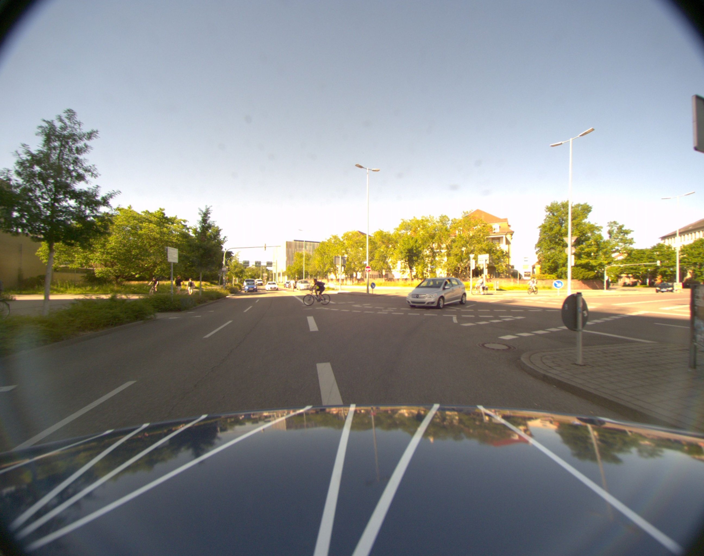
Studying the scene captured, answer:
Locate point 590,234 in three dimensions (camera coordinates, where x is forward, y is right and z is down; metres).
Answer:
(68.41, 65.58, -12.74)

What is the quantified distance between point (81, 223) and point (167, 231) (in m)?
21.7

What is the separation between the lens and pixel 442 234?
220 feet

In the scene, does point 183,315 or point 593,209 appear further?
point 593,209

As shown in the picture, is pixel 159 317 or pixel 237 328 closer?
pixel 237 328

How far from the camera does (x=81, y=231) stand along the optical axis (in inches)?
261

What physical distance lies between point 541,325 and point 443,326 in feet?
10.9

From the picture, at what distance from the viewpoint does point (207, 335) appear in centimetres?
775

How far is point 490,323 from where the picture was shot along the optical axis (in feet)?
29.6

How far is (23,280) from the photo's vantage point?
23994 millimetres

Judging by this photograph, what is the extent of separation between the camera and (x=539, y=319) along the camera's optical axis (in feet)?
31.7

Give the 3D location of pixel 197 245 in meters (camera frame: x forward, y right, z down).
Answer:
(17.42, -10.98, -2.47)

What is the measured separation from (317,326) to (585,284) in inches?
2836

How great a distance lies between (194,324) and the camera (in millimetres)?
9848

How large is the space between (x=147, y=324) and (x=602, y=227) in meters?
83.2

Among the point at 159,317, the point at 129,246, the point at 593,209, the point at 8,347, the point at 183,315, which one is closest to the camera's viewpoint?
the point at 8,347

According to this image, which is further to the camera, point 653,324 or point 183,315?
point 183,315

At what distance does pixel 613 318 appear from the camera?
9.50m

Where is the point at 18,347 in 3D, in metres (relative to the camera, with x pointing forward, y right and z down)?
(5.30, -7.17, 1.42)

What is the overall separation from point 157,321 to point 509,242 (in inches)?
3074

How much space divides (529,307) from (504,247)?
6252 centimetres

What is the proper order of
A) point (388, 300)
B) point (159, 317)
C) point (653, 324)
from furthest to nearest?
point (388, 300) > point (159, 317) > point (653, 324)

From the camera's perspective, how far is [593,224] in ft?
191
